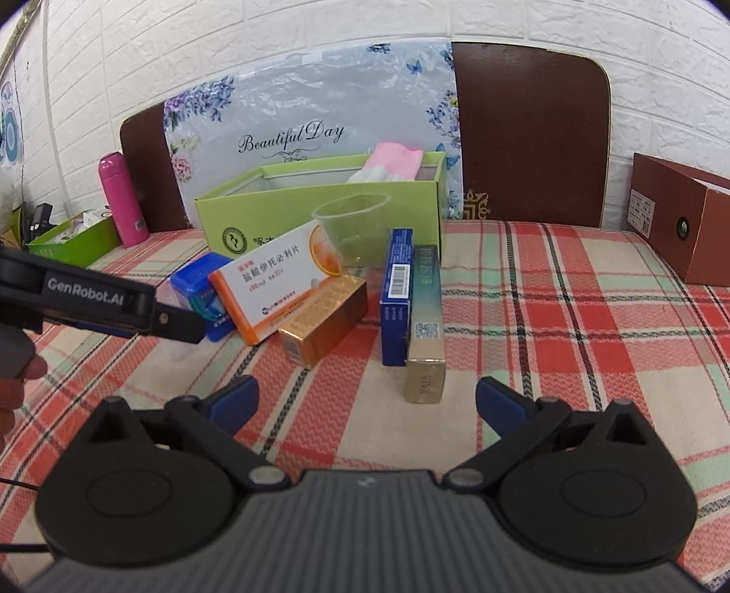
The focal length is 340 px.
Operator: Let's figure out how wide the blue medicine box at column 399, row 278 is.
Robot: 1.9 cm
Operator: Camera distance of the pink bottle?
Robot: 49.2 cm
Operator: what depth is the green box at column 269, row 200 at
Robot: 32.9 cm
